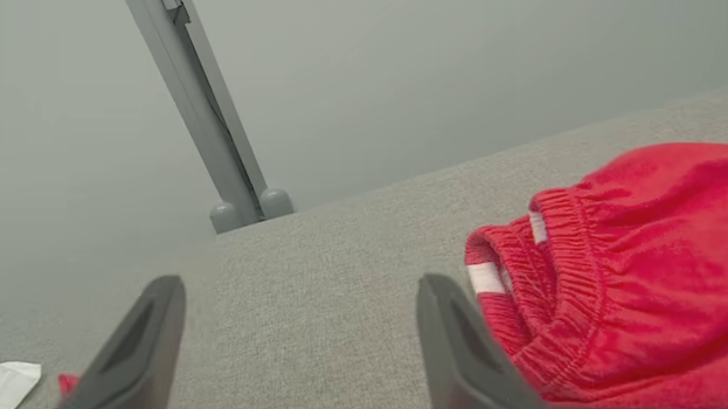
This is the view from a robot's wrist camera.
Prompt: In this picture, how far from the camera is point x=274, y=354 (metres)?
Response: 0.284 meters

Prompt: Camera-to-point x=541, y=314 range (metres)?
Response: 0.228 meters

Prompt: Identify the one closer to the camera: point x=160, y=219 or point x=330, y=21.
Response: point x=330, y=21

Prompt: What's nearer the camera in this picture, point x=643, y=283 or point x=496, y=290?
Response: point x=643, y=283

Prompt: Distance of point x=541, y=314 relative to point x=496, y=290 (metres)?
Response: 0.039 meters

Prompt: Distance of point x=706, y=159 from the lens (metres)?
Response: 0.263 meters

